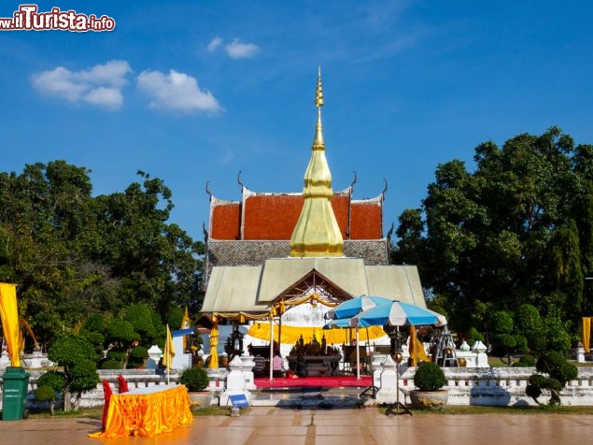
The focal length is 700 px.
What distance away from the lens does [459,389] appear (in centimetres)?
1489

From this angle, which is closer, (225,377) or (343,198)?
(225,377)

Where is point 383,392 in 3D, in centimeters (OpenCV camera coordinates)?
(183, 358, 1466)

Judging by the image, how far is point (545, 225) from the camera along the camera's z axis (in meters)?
38.1

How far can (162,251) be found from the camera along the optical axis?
136ft

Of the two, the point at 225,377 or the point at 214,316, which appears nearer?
the point at 225,377

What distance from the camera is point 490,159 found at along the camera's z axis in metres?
40.5

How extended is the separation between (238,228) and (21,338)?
18106mm

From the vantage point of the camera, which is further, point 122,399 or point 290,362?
point 290,362

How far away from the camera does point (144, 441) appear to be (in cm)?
1056

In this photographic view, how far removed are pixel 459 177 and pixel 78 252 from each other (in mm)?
21811

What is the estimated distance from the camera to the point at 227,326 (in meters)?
30.3

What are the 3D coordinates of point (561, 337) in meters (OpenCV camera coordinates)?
(7.16, 3.09, 18.64)

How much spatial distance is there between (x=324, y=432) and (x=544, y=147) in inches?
1332

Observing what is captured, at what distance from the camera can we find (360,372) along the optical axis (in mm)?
20699

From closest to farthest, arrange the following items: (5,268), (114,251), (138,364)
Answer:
(138,364), (5,268), (114,251)

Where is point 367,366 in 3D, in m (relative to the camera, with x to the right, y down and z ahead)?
(2.14, 4.33, 20.98)

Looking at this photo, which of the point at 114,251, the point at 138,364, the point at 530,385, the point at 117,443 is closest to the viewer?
the point at 117,443

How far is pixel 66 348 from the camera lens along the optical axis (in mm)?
13588

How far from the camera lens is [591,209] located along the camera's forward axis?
34574 mm

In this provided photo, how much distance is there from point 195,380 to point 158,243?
91.5 ft

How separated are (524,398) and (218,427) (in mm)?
6771

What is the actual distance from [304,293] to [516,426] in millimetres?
9965
